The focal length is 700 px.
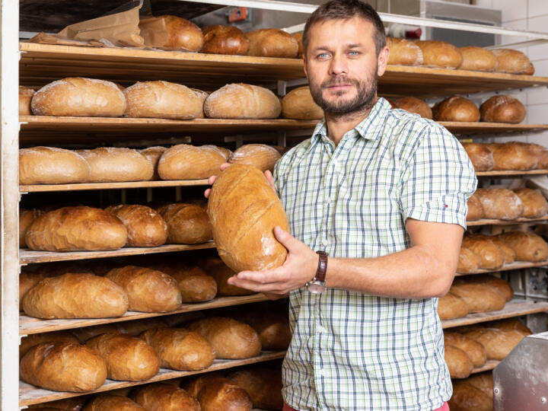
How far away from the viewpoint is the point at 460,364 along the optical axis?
3.39m

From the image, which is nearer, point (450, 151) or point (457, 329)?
point (450, 151)

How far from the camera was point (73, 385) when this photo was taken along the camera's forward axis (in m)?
2.40

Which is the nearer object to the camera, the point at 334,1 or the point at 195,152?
the point at 334,1

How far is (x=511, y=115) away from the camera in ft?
12.5

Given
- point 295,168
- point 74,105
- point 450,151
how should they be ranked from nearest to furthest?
point 450,151, point 295,168, point 74,105

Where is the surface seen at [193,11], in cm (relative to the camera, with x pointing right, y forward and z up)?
(-37, 316, 88)

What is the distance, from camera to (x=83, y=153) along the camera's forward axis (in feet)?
8.78

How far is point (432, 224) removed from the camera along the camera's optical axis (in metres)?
1.66

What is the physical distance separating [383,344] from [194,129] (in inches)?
59.9

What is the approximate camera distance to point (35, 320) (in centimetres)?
246

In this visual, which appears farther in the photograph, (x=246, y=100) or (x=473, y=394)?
(x=473, y=394)

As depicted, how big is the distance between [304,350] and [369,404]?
0.23 metres

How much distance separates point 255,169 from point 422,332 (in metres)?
0.62

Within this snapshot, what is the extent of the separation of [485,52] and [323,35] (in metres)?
2.17

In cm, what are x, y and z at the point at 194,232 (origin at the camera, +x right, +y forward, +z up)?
(-32, 277, -11)

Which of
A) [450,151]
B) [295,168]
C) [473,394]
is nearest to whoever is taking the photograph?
[450,151]

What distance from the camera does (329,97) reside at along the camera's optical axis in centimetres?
191

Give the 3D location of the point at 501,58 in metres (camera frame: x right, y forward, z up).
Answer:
(1.24, 3.87, 0.81)

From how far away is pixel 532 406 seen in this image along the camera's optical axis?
1860mm

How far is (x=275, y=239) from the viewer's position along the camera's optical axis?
1607 millimetres

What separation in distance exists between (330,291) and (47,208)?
1.58 meters

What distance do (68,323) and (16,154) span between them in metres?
0.62
